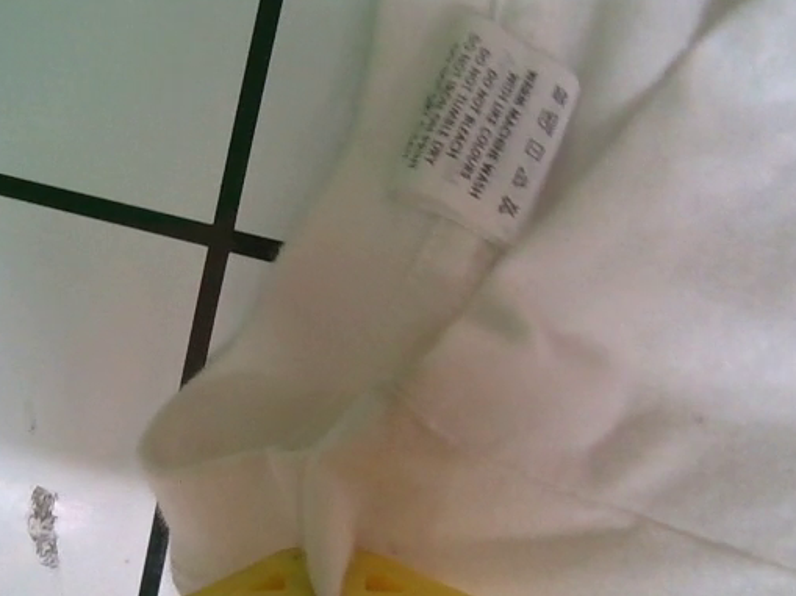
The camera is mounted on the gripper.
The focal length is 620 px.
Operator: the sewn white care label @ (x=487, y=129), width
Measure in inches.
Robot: 0.9 in
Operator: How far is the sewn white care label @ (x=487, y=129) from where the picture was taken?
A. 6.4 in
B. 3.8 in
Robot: B
